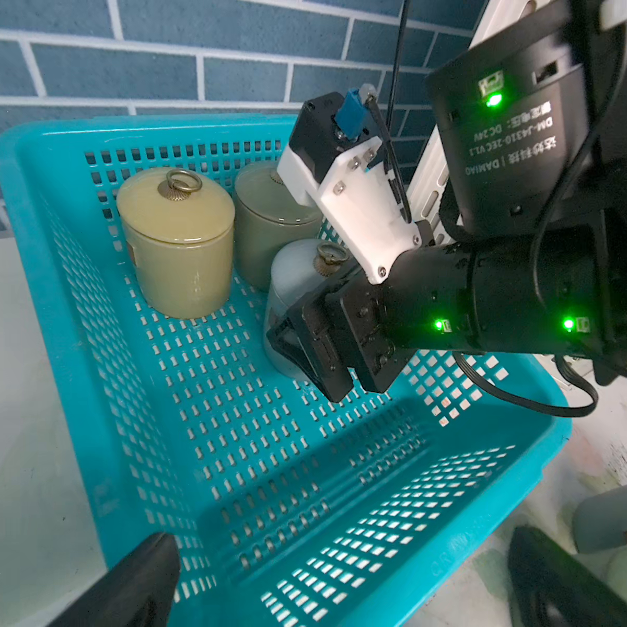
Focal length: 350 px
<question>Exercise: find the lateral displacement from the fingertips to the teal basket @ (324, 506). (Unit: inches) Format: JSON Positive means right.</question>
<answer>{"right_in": -0.6}</answer>
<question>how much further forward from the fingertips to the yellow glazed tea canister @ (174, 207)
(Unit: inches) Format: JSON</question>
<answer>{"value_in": 7.7}</answer>
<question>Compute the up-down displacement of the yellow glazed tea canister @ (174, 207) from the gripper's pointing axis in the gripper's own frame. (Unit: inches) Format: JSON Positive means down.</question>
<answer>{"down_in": -2.0}</answer>
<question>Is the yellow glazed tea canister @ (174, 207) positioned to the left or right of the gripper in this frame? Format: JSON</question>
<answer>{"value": "left"}</answer>
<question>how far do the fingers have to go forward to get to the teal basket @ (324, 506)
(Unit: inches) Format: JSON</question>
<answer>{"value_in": 4.6}</answer>
